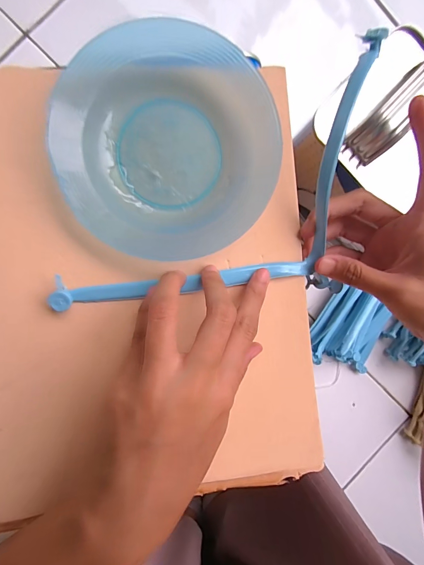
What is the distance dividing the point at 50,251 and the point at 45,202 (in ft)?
0.102

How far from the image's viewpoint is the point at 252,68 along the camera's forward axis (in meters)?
0.176

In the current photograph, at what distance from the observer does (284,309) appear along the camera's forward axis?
217mm

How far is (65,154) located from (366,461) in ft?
1.897

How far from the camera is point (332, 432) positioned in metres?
0.503

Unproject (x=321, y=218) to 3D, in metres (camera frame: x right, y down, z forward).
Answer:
(0.070, -0.041, 0.199)

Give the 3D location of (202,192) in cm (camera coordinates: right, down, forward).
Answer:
(-0.6, -5.9, 20.2)

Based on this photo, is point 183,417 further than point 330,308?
No

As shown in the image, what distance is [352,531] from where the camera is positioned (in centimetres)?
20.7

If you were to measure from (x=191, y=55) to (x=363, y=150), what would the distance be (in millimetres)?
135

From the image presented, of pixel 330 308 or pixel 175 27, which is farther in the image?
pixel 330 308

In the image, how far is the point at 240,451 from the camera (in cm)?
21.4

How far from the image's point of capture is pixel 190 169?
0.654 feet

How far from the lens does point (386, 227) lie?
207 millimetres

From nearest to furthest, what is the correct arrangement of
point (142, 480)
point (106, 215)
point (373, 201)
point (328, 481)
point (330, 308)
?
1. point (142, 480)
2. point (106, 215)
3. point (373, 201)
4. point (328, 481)
5. point (330, 308)

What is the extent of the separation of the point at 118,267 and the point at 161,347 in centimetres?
7.3

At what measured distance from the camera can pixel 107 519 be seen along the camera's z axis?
0.151 m

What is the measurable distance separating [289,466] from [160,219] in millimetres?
191

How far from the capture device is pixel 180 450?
157 millimetres

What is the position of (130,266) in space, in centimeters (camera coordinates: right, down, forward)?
(-5.4, -1.1, 20.5)

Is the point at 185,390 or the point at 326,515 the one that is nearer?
the point at 185,390

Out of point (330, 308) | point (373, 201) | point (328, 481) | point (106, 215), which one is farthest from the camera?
point (330, 308)

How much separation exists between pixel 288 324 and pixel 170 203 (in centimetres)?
11.6
